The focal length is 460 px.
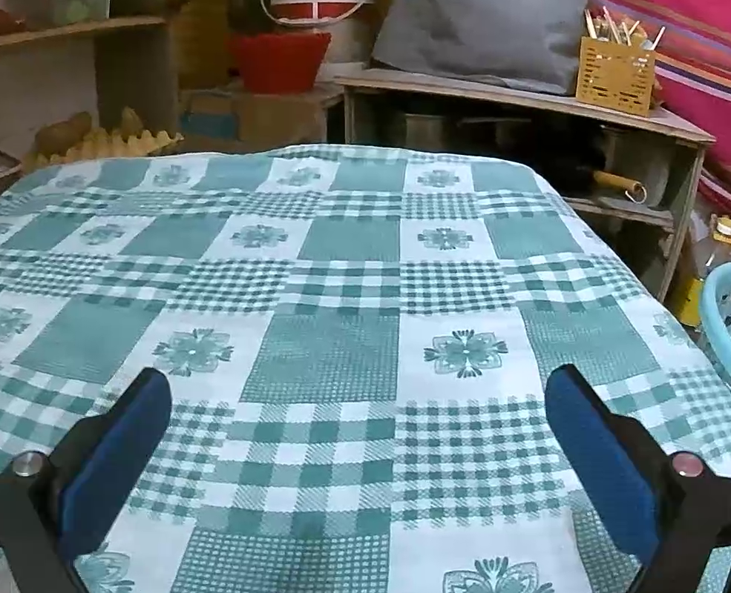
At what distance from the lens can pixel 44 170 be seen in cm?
53.4

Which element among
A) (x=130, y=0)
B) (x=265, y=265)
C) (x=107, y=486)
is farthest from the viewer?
(x=130, y=0)

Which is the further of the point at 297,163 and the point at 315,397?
the point at 297,163

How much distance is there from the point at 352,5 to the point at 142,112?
55.6 centimetres

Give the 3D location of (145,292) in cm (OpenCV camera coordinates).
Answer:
(-15.9, 0.1, 30.6)

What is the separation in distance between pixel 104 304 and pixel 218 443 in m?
0.159

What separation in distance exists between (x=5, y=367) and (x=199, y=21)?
3.152ft

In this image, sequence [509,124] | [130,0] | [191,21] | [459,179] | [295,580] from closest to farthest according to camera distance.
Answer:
1. [295,580]
2. [459,179]
3. [130,0]
4. [191,21]
5. [509,124]

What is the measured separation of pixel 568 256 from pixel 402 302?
156 millimetres

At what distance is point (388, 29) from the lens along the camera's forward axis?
3.132ft

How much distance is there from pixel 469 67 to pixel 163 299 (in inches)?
32.44

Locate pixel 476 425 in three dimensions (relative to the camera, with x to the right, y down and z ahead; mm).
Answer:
(55, 65, 217)

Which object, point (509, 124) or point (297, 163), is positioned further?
point (509, 124)

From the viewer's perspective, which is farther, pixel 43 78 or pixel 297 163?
pixel 43 78

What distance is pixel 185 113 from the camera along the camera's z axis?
34.28 inches

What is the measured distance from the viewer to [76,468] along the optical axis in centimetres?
6.8

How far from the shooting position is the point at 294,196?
0.470 metres

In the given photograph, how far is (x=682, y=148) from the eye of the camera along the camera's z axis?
710 mm

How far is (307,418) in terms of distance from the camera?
8.66 inches

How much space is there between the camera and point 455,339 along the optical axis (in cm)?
27.4

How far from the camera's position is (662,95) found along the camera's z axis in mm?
907

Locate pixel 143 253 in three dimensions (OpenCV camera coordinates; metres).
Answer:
(-0.188, -0.032, 0.355)

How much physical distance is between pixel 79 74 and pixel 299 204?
0.814 m
